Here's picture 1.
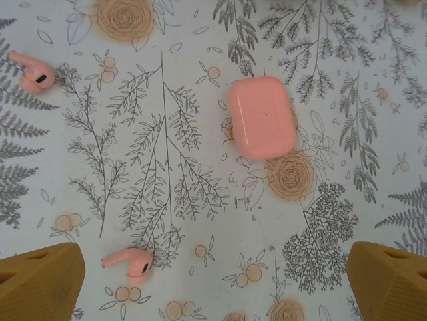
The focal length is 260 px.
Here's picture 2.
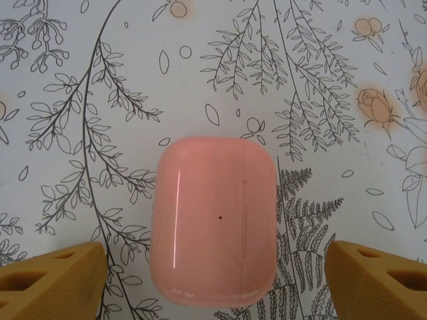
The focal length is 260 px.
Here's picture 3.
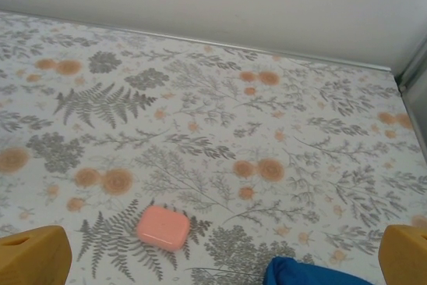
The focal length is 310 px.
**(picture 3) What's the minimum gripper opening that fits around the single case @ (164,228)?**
Maybe 59 mm.

